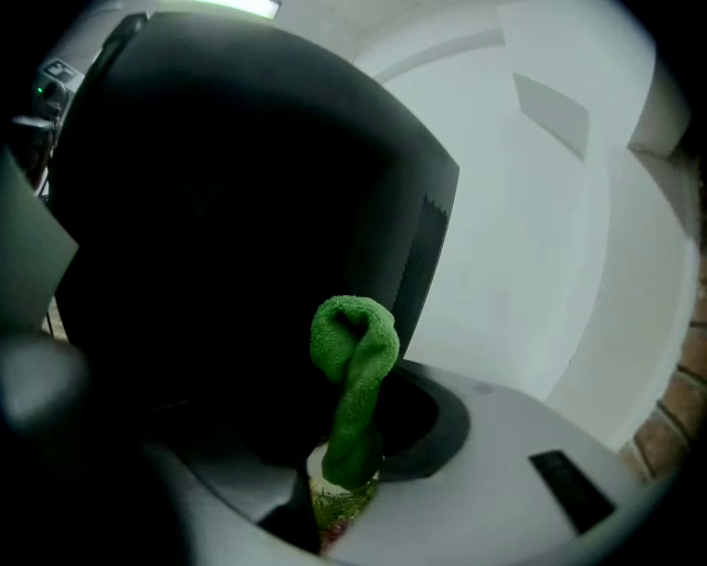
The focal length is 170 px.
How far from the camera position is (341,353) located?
3.21 inches

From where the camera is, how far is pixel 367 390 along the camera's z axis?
6.8 cm

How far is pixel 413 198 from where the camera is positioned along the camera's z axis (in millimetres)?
144

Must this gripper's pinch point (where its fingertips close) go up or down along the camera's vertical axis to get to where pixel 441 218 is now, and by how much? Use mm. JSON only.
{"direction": "up", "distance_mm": 125}

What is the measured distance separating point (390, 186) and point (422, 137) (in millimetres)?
69

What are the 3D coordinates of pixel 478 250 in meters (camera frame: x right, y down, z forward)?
(0.313, -0.073, 0.367)

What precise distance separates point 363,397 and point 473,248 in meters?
0.453

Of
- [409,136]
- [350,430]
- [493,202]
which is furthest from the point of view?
[493,202]

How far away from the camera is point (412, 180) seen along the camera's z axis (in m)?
0.136

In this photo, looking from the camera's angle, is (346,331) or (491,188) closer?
(346,331)

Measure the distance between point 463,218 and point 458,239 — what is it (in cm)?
6.3

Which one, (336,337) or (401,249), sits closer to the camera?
(336,337)

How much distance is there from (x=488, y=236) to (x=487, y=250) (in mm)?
38

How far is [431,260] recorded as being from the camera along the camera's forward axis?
7.69 inches

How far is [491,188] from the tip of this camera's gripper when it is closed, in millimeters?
528

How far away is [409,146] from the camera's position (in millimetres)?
122

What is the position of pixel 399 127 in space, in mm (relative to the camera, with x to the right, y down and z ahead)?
(36, -128, 110)

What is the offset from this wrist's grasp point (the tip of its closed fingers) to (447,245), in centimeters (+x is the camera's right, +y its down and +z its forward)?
(26.7, -14.6, 32.7)

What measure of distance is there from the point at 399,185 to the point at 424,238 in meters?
0.069

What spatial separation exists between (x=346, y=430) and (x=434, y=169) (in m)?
0.226

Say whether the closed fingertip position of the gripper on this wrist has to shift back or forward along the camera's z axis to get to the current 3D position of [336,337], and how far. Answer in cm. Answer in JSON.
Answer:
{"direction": "back", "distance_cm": 2.5}

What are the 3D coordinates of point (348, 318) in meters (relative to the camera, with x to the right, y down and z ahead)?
(-0.004, 0.020, 0.083)

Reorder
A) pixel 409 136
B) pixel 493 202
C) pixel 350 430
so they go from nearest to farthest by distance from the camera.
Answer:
pixel 350 430 < pixel 409 136 < pixel 493 202

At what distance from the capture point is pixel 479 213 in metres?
0.368

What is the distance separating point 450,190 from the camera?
0.172m

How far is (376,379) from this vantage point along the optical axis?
0.069 meters

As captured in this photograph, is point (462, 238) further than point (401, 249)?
Yes
